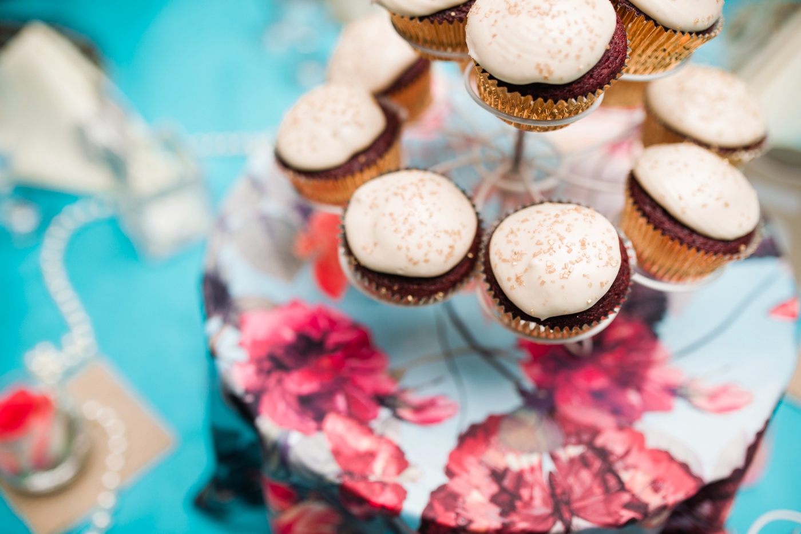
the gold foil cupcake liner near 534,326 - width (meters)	0.07
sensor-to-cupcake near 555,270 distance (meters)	0.35
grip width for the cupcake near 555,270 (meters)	0.07
